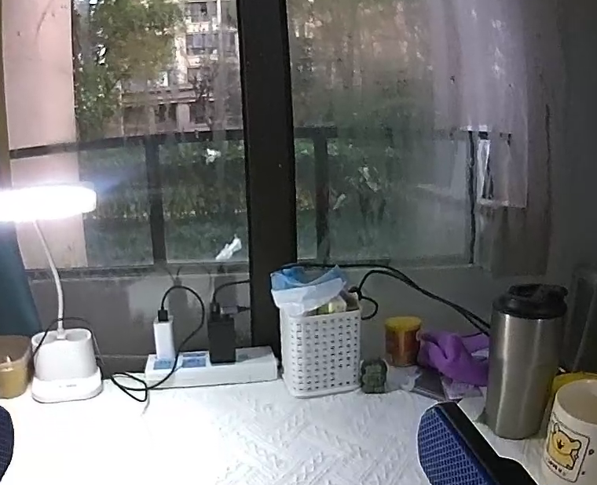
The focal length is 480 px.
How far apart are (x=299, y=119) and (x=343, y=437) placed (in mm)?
437

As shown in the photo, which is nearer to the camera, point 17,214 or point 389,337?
point 17,214

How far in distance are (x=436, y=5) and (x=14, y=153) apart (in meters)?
0.719

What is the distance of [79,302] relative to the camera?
661mm

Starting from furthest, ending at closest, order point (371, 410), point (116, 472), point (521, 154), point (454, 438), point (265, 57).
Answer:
point (521, 154) → point (265, 57) → point (371, 410) → point (116, 472) → point (454, 438)

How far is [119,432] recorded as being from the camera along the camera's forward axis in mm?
520

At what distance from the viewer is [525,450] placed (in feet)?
1.501

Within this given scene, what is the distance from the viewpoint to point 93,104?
0.693 meters

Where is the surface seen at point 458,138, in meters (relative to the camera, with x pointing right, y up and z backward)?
(0.257, 0.164, -0.733)

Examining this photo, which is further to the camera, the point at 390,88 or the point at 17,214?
the point at 390,88

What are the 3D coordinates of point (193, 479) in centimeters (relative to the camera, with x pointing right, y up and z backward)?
(-9.9, -23.9, -44.2)

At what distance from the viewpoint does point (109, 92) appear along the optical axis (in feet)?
2.279

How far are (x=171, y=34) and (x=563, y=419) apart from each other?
726 millimetres

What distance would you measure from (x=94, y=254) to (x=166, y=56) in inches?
13.06

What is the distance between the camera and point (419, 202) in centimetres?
74.3

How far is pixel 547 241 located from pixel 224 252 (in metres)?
0.563

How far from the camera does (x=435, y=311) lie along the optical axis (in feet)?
2.399

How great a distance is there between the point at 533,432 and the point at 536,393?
0.051 metres

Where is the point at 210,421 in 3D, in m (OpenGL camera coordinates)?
(-0.103, -0.218, -0.556)

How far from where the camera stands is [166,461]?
0.469 metres

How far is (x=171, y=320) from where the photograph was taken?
67.7 centimetres

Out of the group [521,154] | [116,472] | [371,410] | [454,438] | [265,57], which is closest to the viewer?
[454,438]

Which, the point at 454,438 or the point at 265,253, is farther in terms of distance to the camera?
the point at 265,253
